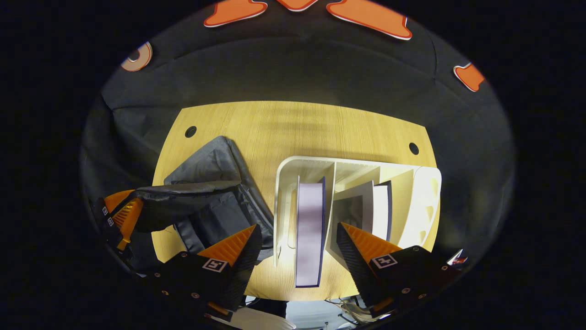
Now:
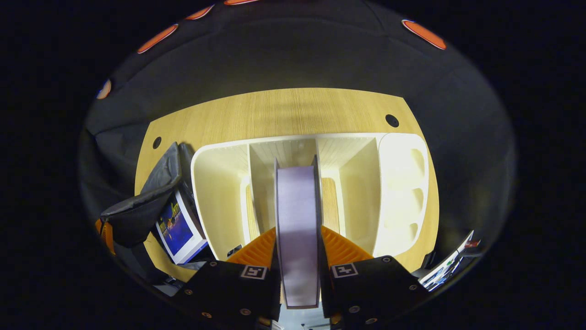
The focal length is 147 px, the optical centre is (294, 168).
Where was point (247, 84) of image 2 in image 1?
[299, 94]
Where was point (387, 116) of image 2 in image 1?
[410, 144]
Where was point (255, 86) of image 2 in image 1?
[304, 98]
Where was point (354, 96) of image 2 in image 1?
[386, 122]
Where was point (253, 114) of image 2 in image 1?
[301, 124]
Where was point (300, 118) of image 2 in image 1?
[343, 136]
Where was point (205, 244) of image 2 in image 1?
hidden
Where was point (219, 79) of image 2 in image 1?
[275, 84]
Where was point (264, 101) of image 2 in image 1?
[312, 113]
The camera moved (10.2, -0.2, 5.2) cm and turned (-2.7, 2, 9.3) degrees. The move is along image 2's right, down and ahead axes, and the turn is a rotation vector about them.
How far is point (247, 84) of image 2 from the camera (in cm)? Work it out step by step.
Match in image 1: (299, 94)
Lens distortion: too large to triangulate
Depth by eye ~ 38.6 cm
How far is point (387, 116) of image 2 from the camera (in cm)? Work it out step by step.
Match in image 1: (410, 144)
Lens distortion: too large to triangulate
Depth by eye ~ 39.8 cm
